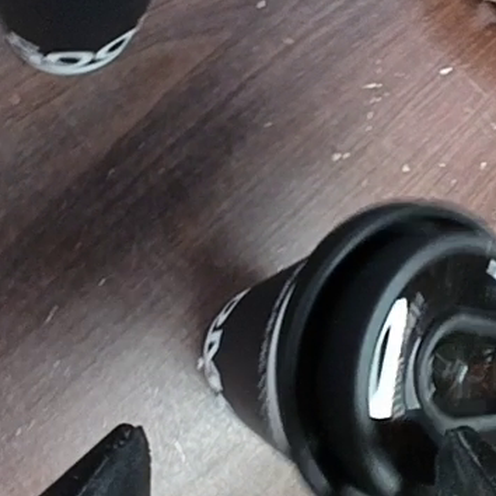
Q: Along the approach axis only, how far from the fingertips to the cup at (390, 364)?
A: 0.5 inches
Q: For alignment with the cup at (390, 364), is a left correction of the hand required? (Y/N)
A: N
